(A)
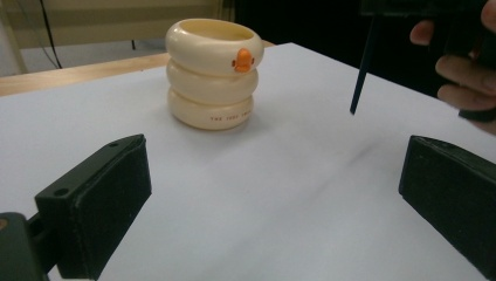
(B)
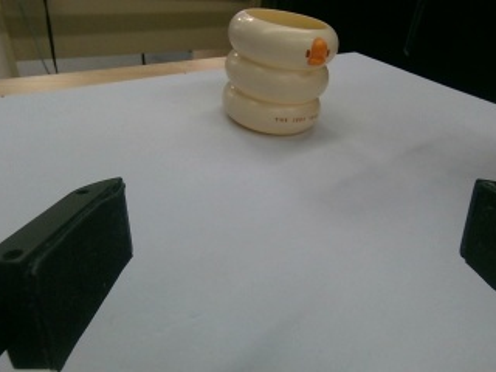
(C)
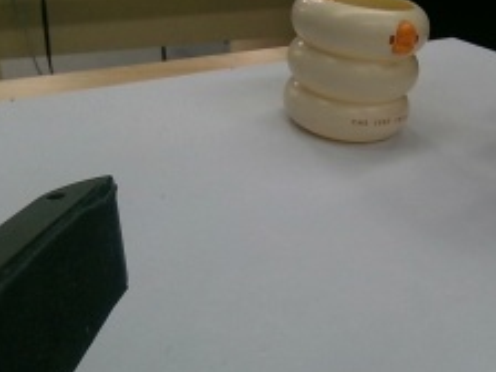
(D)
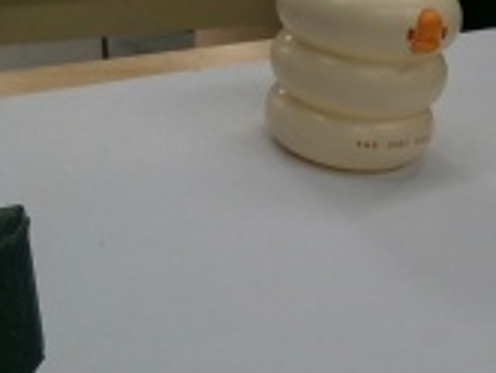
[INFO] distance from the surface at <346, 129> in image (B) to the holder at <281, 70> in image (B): 116 millimetres
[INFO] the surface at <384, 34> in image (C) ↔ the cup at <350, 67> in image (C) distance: 32 millimetres
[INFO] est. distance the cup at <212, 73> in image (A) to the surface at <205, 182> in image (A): 104 millimetres
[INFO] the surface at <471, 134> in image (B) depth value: 402 millimetres
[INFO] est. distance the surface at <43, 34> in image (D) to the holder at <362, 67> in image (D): 1452 millimetres
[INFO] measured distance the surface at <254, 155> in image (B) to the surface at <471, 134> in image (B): 291 millimetres
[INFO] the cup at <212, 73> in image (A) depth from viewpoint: 245 millimetres
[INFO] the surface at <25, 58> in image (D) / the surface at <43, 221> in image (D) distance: 2185 millimetres
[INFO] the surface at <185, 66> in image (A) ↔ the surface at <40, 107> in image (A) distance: 174 millimetres
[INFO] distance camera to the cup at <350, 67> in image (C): 333 millimetres
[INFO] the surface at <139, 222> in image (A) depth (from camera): 187 millimetres
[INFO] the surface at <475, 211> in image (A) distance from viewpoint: 69 millimetres
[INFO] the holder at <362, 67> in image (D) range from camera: 343 millimetres
